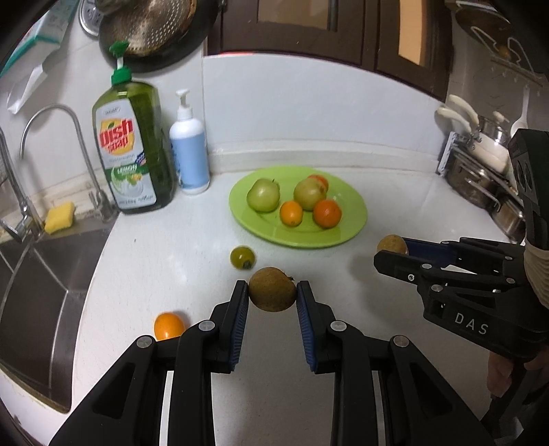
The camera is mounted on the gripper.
Operator: In a pixel editor, which arrow, left or right, would you hold to drag a marker placed on the green dish soap bottle seen at x=132, y=143 over to the small orange seen at x=326, y=212?
Robot: right
Operator: Put a dot at the midpoint of the green dish soap bottle seen at x=132, y=143 and the small orange seen at x=326, y=212: is the small orange seen at x=326, y=212 to the dot's right or left?
Robot: right
